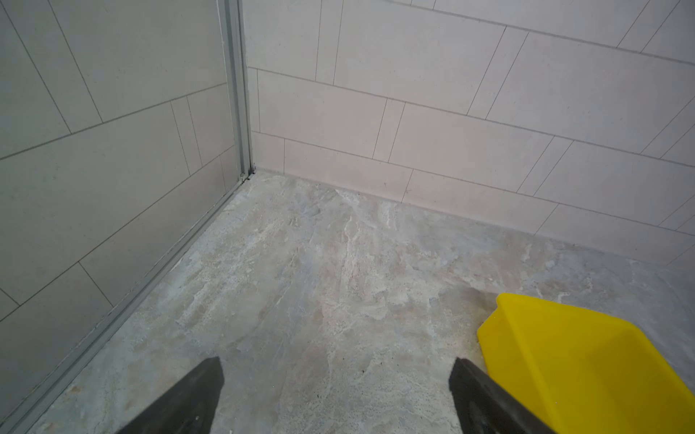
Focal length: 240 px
Pixel <566, 277> appears at a camera distance of 17.5 in.
From the lens, the bin seen at <586, 360> is about 12.5 in away.
The camera is separated from pixel <333, 262> by 15.0 in.
Of pixel <133, 225> and pixel <53, 212>, the one with the larger depth is pixel <133, 225>.
The distance from the camera to pixel <580, 73> is 15.2 in.
Taking depth into account, the bin seen at <586, 360> and pixel <155, 394> are 20.0 in apart.
Pixel <386, 257> sits 16.1 in from the camera.
Between pixel <580, 73> and pixel <566, 277>, the distance is 12.7 in.
